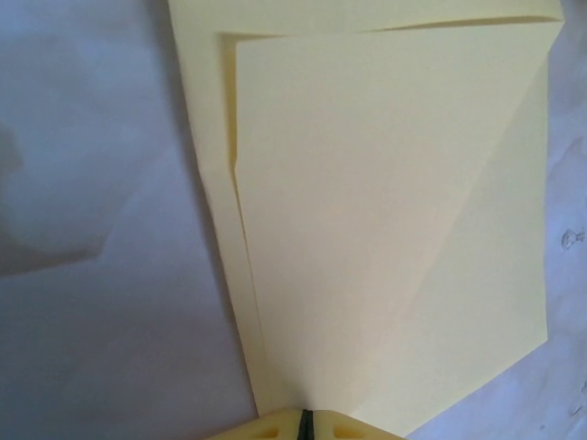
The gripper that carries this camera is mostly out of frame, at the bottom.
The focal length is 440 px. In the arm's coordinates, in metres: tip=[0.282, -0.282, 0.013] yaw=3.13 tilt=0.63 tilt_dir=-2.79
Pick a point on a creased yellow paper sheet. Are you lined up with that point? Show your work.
Creased yellow paper sheet: pixel (371, 156)
Spot straight below the gripper: (303, 429)
Gap right in the picture ~ 0.014 m
Gap up in the picture ~ 0.057 m
Picture right, in the arm's axes = (cos(yaw), sin(yaw)) = (cos(3.13), sin(3.13)) = (-1.000, 0.012)
Picture up, in the arm's axes = (-sin(yaw), cos(yaw)) = (-0.012, -1.000)
Move = gap right * picture right + gap up * picture up = 0.014 * (-1.000, 0.012) + 0.057 * (-0.012, -1.000) = (-0.015, -0.057) m
Target = tip + move = (0.282, -0.282) + (-0.015, -0.057) = (0.267, -0.339) m
Length of the move = sqrt((-0.015)**2 + (-0.057)**2) = 0.059 m
Lined up (within 0.02 m)? 0.059 >= 0.02, so no
